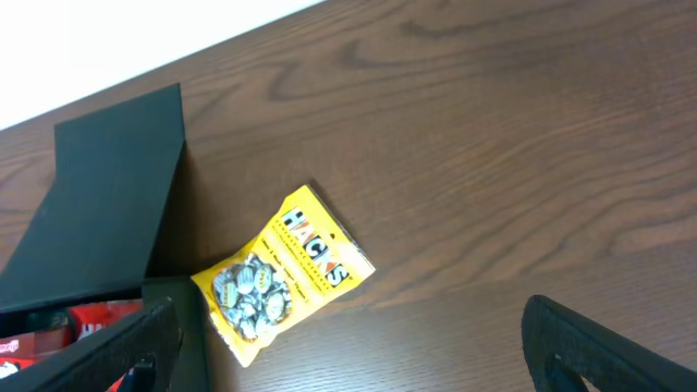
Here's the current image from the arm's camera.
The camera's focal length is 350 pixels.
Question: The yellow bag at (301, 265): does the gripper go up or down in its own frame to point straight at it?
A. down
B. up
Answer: A

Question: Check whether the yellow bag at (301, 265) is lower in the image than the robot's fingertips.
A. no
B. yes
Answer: A

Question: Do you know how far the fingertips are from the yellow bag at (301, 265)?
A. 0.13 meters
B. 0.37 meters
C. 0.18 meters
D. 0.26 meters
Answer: D

